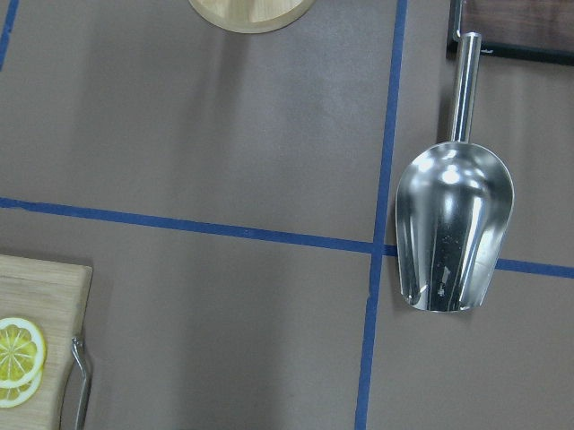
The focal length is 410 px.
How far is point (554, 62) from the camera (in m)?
0.403
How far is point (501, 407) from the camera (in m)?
0.362
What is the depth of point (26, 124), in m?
0.411
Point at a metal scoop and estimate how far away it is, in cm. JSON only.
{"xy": [455, 194], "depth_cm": 34.6}
